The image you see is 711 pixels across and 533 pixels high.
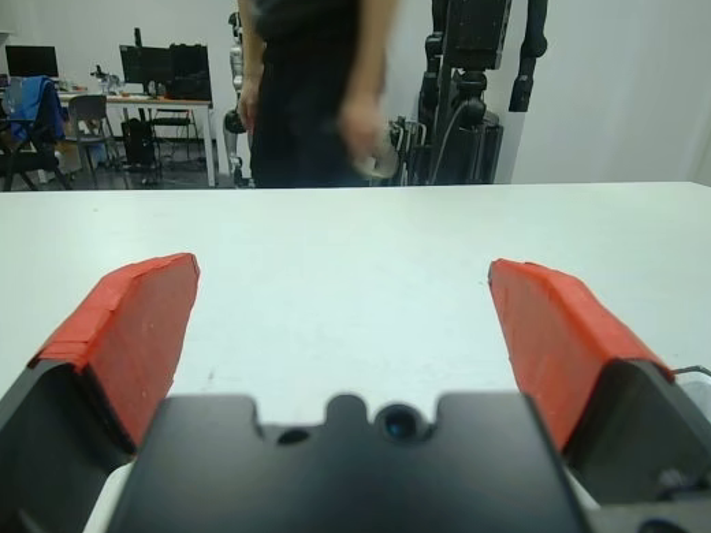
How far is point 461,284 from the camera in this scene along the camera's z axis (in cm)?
38.9

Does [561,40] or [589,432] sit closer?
[589,432]

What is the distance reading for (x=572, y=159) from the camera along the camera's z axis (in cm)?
272.9

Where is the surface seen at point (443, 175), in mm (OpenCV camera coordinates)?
(353, -361, 1696)

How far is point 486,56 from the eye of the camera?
144.3 centimetres

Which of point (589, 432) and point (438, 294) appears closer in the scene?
point (589, 432)

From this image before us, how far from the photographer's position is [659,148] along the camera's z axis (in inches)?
107.14

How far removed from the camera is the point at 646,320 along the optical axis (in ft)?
1.106

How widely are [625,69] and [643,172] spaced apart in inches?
26.15

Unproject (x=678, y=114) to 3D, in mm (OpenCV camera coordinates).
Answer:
(2002, -940, 2650)

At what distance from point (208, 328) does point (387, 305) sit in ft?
0.474

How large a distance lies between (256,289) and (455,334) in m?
0.176

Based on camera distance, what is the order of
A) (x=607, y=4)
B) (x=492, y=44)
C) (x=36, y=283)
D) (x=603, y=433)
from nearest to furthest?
1. (x=603, y=433)
2. (x=36, y=283)
3. (x=492, y=44)
4. (x=607, y=4)

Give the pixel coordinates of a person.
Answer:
[319, 71]

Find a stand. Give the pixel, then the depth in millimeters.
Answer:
[483, 43], 1421 millimeters

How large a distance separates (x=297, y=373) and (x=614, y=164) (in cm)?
311.2

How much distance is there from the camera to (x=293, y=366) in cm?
25.6

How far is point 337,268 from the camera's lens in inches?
16.41

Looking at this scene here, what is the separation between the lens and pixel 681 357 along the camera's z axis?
0.285m
